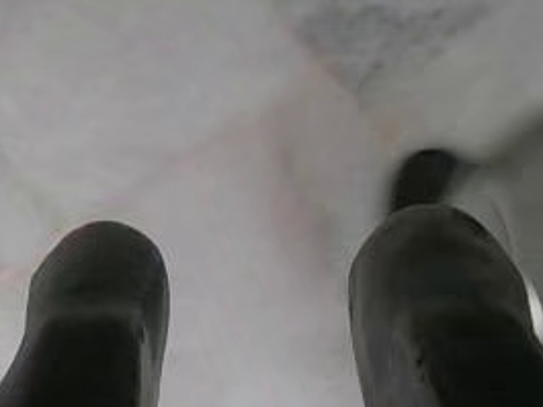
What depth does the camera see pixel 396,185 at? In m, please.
0.596 m.

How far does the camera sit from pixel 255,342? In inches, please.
24.0 in.

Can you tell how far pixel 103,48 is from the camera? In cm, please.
58.4 cm.

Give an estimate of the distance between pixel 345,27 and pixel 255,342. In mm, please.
235 mm.

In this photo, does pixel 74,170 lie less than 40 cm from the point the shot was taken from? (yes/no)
No.

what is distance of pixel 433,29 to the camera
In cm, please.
58.6 cm.

